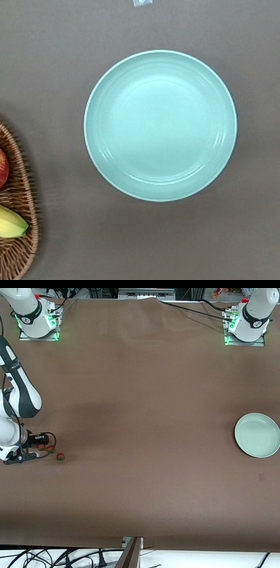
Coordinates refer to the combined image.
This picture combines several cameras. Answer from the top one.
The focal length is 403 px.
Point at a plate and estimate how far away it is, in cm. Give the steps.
Pixel: (162, 123)
Opposite edges: (84, 125), (236, 125)
Size in pixels = 236 - 84 = 152 px
Real size ~ 19.6 cm
Distance from the camera = focal length * real size / size in pixels = 403 * 19.6 / 152 = 52.0 cm
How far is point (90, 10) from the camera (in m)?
0.512
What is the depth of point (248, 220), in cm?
56.3
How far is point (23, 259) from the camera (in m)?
0.548
